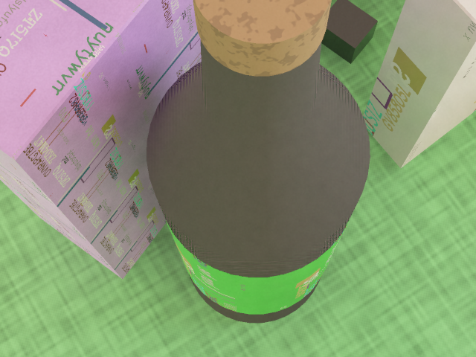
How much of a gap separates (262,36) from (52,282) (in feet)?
1.05

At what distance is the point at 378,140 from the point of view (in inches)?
18.84

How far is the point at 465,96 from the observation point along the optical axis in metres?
0.41

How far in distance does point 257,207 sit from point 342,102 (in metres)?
0.04

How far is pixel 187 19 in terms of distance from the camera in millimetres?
305

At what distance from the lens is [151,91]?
1.042ft

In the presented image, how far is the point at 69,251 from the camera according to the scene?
1.530ft

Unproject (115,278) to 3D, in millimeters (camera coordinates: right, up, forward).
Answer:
(-67, -55, 462)

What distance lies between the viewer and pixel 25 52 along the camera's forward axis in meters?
0.26

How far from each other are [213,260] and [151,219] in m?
0.15

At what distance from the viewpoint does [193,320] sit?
45.5 centimetres

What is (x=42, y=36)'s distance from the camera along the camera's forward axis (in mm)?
261

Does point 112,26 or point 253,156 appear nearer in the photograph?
point 253,156

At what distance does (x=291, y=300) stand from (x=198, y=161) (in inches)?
6.40

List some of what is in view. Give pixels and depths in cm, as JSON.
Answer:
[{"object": "bottle", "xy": [258, 157], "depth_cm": 23.5}]

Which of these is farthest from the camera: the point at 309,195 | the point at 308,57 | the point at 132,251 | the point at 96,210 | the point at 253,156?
the point at 132,251

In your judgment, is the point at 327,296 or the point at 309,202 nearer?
the point at 309,202

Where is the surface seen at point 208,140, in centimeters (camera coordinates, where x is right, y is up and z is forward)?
(-0.8, 1.1, 24.0)
